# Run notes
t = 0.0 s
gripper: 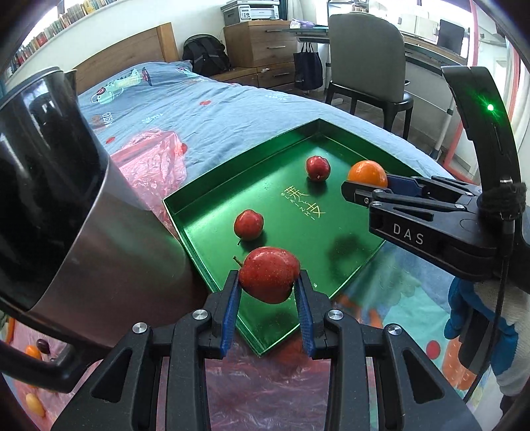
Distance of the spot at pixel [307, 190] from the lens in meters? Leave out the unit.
0.261
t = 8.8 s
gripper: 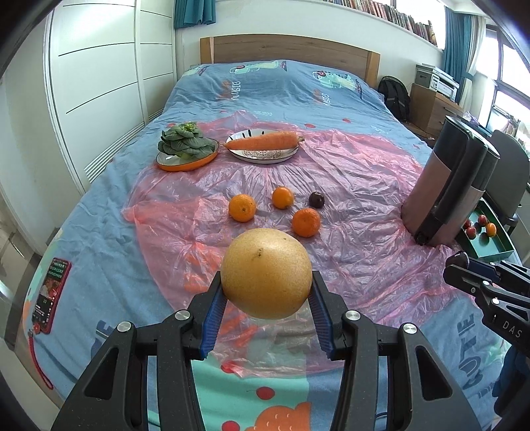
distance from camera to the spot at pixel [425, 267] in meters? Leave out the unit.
0.254
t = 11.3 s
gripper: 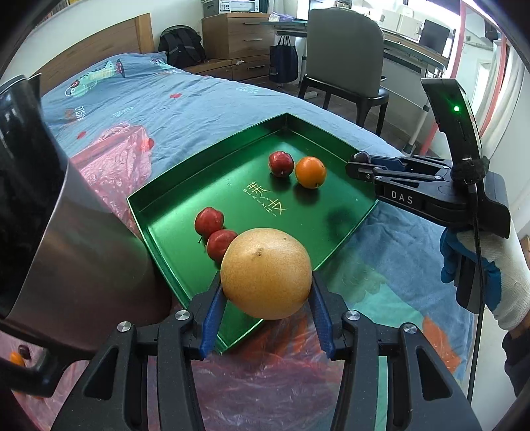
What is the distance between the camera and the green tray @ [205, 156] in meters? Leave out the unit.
0.270
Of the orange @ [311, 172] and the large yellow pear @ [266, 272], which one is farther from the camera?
orange
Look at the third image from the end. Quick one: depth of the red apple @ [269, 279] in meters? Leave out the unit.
0.101
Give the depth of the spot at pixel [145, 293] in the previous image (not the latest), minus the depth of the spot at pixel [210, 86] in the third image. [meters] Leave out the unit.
-0.302
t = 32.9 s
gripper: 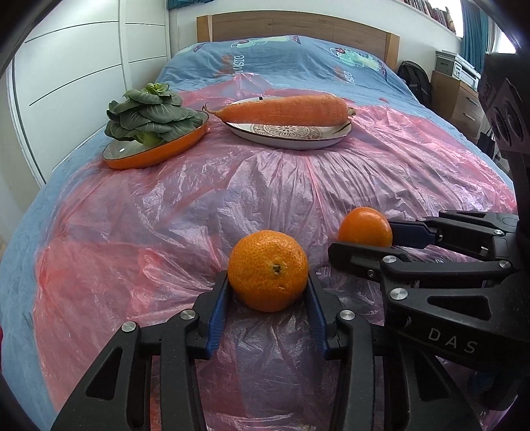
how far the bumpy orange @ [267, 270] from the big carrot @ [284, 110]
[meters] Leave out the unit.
0.213
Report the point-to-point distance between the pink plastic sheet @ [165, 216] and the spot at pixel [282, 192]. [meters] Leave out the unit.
0.091
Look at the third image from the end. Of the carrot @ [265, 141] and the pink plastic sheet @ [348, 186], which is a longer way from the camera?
carrot
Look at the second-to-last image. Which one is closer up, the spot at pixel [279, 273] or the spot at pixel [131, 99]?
spot at pixel [279, 273]
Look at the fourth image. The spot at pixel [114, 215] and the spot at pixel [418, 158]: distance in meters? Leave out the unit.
0.340
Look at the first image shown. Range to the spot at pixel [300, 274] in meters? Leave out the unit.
0.108
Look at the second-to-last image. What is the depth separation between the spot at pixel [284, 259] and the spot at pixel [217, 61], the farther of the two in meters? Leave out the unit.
1.041
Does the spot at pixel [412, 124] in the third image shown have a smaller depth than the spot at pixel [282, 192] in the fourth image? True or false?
false
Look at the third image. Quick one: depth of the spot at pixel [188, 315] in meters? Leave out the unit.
0.074
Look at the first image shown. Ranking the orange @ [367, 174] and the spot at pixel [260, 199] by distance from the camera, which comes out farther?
spot at pixel [260, 199]
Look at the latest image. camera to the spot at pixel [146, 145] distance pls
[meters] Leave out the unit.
0.231
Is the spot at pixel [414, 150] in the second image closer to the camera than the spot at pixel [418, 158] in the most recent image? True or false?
false
